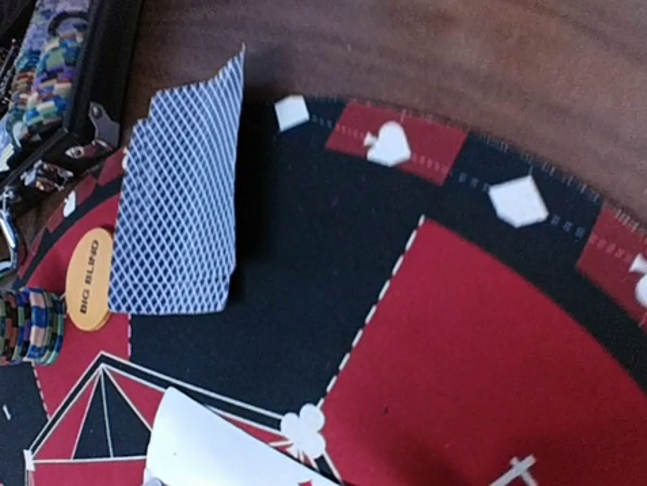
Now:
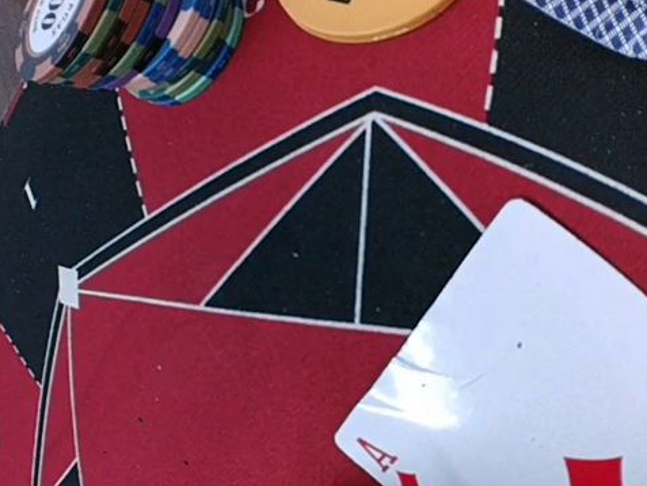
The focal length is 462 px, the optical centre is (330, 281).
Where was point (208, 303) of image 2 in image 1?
[73, 457]
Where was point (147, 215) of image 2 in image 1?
[49, 419]
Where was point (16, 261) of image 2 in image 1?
[6, 450]
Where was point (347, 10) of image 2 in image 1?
[86, 315]
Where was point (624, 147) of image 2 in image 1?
[169, 359]
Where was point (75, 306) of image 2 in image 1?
[33, 469]
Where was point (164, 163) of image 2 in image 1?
[51, 393]
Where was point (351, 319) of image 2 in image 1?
[110, 455]
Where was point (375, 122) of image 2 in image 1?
[102, 368]
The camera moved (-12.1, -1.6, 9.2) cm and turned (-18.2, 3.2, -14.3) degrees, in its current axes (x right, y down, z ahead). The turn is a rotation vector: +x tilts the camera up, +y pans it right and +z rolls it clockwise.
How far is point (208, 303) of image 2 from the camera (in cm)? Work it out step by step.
Same point in image 1: (73, 457)
Lens distortion: too large to triangulate
Depth ≈ 10.7 cm
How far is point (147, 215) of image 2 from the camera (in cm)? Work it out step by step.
Same point in image 1: (49, 419)
Lens distortion: too large to triangulate
Depth ≈ 11.7 cm
